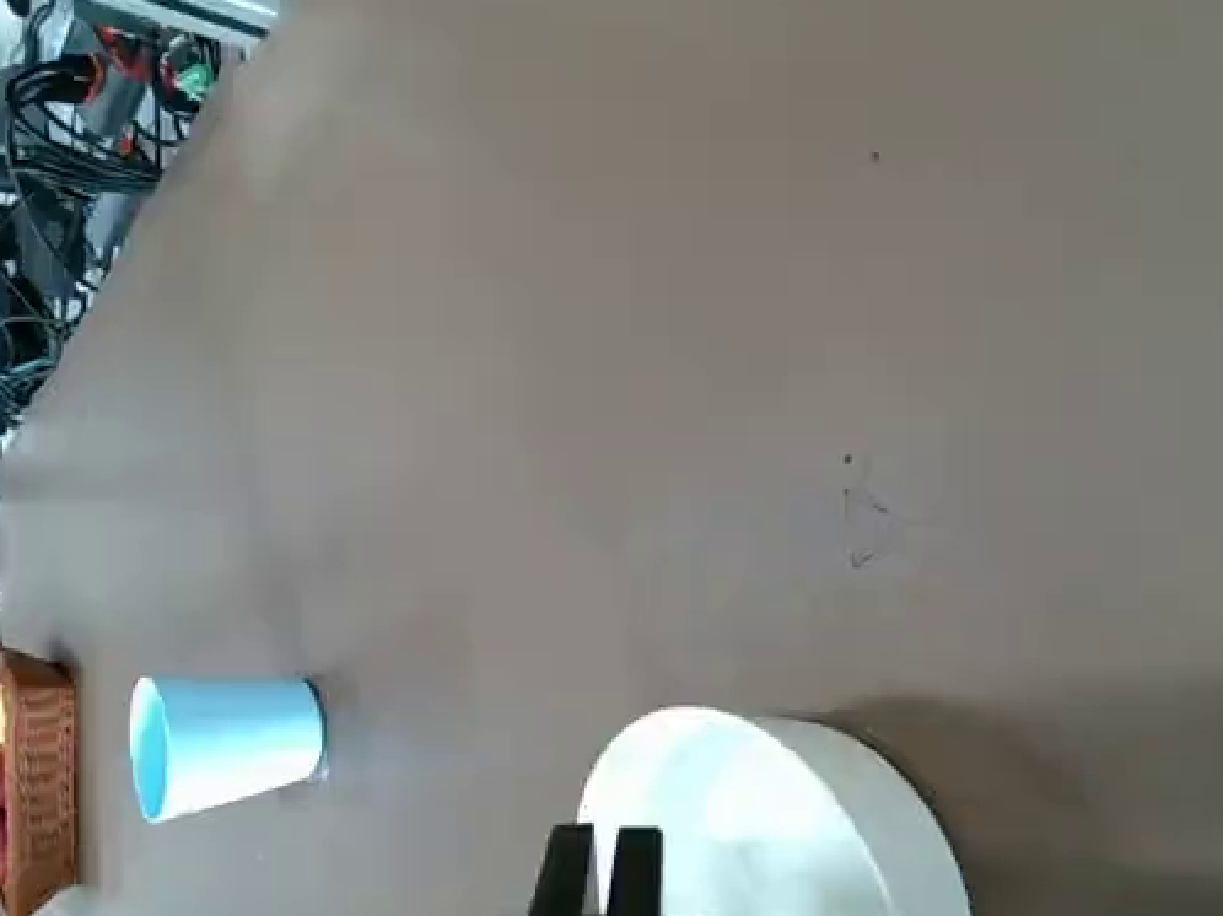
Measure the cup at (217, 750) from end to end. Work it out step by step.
Actual size ≈ 10.1 cm
Edge pixels: (131, 750), (322, 750)
Apparent size = 322 - 131 = 191 px
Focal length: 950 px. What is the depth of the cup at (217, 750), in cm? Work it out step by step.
Distance = focal length · actual size / apparent size = 950 · 10.1 / 191 = 50.2 cm
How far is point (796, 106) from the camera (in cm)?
27.4
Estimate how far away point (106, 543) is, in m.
0.882
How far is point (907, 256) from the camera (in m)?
0.249
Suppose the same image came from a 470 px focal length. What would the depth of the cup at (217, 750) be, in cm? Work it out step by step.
Distance = focal length · actual size / apparent size = 470 · 10.1 / 191 = 24.9 cm
